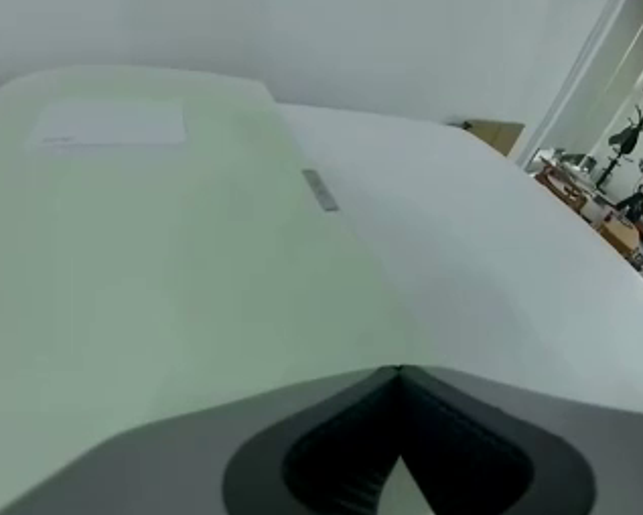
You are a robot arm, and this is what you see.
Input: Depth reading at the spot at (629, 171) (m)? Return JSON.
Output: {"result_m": 2.356}
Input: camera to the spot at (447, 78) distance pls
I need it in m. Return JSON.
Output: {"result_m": 0.658}
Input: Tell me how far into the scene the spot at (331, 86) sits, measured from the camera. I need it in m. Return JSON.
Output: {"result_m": 0.541}
